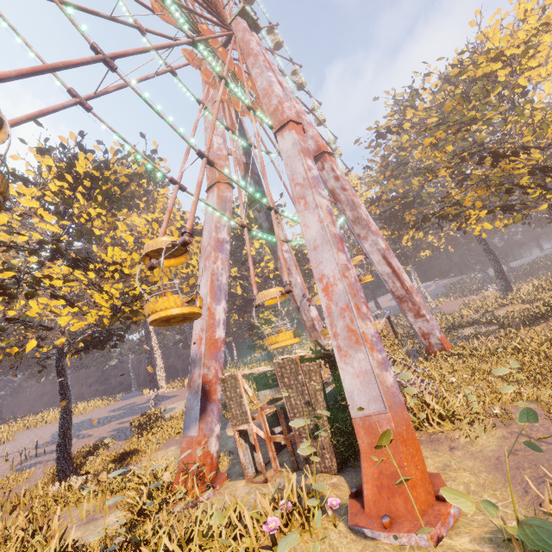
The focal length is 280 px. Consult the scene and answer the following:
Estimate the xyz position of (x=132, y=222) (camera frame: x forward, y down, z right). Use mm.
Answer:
(44156, -8486, -22975)

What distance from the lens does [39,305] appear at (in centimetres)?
1397

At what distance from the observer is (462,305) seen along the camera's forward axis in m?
45.8

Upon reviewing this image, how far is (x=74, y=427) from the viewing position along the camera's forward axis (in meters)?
28.2

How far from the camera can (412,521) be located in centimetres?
599

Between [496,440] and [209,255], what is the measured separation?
45.9 ft

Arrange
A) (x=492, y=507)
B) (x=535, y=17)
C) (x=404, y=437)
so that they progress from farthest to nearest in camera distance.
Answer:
(x=535, y=17) > (x=404, y=437) > (x=492, y=507)

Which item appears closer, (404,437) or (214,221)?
(404,437)

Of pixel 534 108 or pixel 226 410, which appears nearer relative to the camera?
pixel 534 108

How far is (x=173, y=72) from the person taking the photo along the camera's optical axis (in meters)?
15.8

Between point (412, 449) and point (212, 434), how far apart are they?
323 inches

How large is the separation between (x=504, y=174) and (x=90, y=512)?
25827 millimetres

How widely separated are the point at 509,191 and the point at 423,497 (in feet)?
49.8

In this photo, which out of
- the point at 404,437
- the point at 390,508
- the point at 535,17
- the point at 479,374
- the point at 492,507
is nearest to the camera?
the point at 492,507

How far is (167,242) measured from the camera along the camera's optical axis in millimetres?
8766

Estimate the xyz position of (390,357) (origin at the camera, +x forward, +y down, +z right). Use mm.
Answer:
(14031, 4144, 5810)

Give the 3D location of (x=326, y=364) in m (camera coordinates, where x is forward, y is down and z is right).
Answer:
(18.83, 6.03, 3.44)

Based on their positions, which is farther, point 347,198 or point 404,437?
point 347,198

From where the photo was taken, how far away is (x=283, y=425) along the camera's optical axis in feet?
34.9

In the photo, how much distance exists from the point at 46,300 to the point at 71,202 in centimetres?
660

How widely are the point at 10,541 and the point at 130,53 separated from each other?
18344 mm

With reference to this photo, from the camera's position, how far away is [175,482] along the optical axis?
11.2 meters

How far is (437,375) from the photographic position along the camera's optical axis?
554 inches
